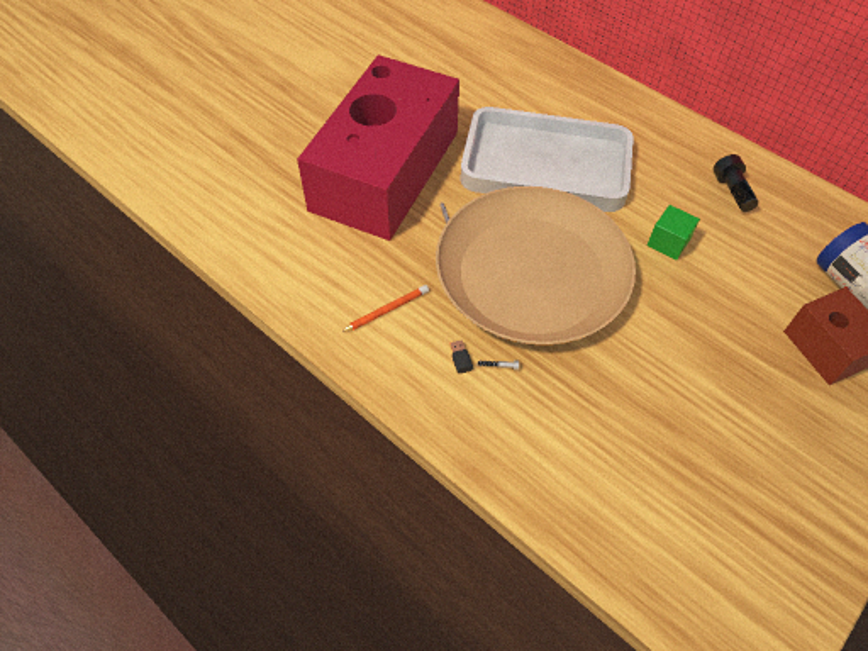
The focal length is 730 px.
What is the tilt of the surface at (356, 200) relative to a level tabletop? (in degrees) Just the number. 90
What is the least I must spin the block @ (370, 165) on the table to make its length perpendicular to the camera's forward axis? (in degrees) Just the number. 66
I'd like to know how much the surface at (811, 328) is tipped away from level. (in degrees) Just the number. 89
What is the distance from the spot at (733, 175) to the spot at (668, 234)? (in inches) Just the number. 5
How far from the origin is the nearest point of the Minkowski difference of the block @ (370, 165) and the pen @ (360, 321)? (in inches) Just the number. 3
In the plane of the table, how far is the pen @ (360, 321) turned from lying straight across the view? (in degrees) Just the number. 33
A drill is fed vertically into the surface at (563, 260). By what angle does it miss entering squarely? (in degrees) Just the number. 0
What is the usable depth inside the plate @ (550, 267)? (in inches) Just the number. 1
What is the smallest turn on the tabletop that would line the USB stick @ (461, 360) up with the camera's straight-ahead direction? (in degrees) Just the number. 16
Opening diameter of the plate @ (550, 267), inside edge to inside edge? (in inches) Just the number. 7
